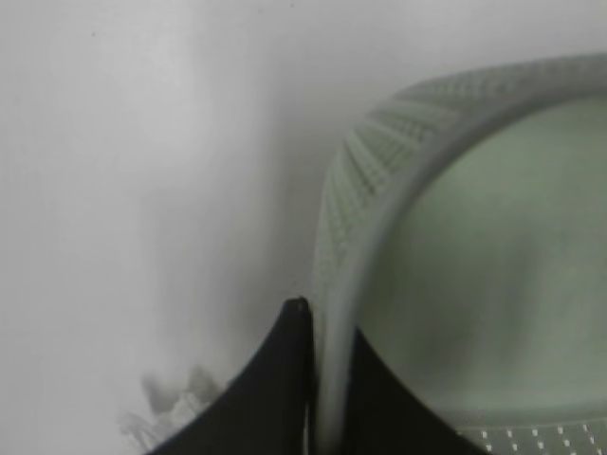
camera to the point at column 260, row 134 distance pls
Answer:
19 cm.
Camera-to-point at column 211, row 100 range?
Answer:
19 cm.
Could you estimate how far the point at column 38, row 296 is from the camera?
Answer:
20 cm.
Is the point at column 95, row 385 at a shallower depth than the point at column 349, row 63?
Answer:
Nope.
depth from camera for the point at column 97, row 286
Answer:
20 cm.
Between the point at column 95, row 385 and the point at column 349, row 63, what's the distance?
Answer:
18 cm.
If I'm looking through this camera, how far away is the point at column 192, row 65?
Answer:
18 cm.
